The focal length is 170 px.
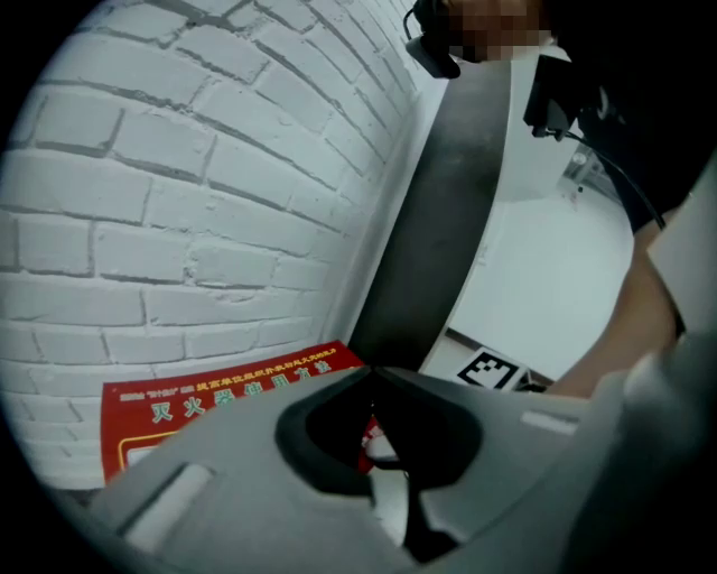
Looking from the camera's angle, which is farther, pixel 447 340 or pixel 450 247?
pixel 447 340

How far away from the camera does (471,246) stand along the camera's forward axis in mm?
299

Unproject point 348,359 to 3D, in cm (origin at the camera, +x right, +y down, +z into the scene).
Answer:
(-2.3, 12.9, 28.3)

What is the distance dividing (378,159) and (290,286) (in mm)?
315

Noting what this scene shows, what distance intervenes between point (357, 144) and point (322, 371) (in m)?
0.40

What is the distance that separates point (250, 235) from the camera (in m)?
0.20

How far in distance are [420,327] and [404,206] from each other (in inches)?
11.21

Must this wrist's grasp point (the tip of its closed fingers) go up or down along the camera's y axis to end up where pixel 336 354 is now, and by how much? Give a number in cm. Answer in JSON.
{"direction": "down", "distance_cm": 6.7}

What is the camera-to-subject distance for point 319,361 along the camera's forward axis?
0.25 metres

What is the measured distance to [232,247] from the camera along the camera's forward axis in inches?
7.33

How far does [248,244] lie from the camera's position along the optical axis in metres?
0.20

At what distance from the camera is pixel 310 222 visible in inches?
10.44

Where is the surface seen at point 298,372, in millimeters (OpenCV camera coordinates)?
(-89, 122, 214)

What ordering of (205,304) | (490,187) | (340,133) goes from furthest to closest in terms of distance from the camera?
(490,187) > (340,133) > (205,304)

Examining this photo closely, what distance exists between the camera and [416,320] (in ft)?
1.18

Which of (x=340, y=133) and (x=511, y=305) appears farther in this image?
(x=511, y=305)

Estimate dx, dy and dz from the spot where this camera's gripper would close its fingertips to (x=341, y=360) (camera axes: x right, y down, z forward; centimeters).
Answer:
(-4.3, 7.3, 16.2)

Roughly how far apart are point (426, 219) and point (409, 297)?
0.593 ft

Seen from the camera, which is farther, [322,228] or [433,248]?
[433,248]

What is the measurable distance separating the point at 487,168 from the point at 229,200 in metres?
0.47

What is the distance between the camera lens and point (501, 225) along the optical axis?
2321 mm

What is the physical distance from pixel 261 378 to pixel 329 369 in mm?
101

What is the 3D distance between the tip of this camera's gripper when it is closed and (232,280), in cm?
21.8

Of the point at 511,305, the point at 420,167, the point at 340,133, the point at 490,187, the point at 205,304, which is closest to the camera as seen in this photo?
the point at 205,304

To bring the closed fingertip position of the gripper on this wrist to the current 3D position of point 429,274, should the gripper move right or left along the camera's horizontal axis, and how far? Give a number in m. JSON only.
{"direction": "right", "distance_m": 0.137}

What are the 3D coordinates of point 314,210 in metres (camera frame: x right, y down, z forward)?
(-0.078, -0.125, 0.260)

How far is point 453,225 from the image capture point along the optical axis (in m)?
0.32
